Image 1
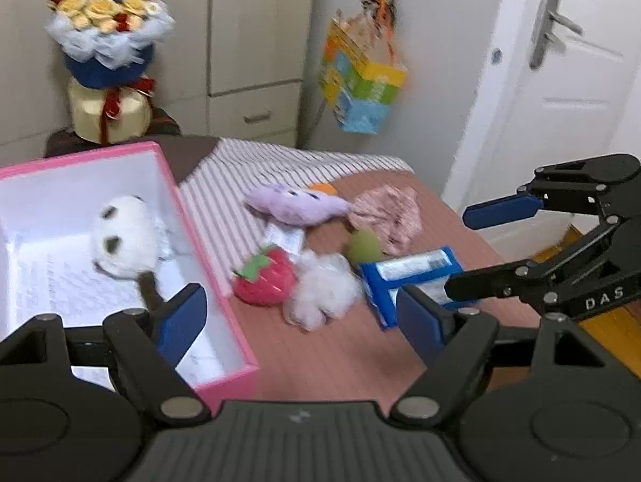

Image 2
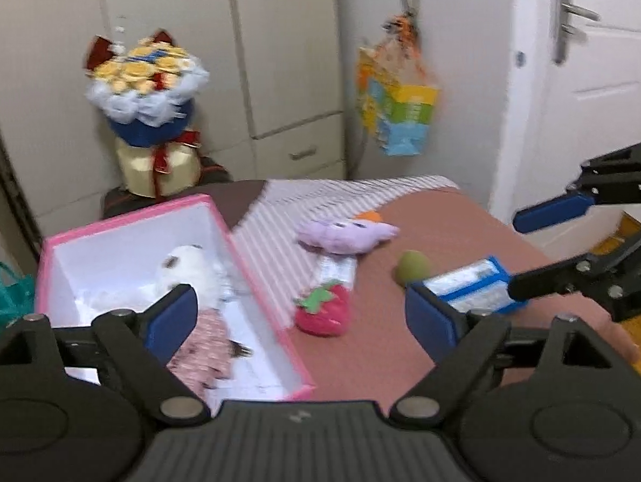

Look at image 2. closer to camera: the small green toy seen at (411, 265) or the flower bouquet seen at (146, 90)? the small green toy
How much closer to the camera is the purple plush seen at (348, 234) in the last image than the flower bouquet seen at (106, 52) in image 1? 19.5 cm
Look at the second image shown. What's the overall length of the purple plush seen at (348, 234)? 12.6 cm
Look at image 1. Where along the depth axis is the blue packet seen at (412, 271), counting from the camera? 43.9 cm
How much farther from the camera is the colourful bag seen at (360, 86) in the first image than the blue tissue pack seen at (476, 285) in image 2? 48.6 cm
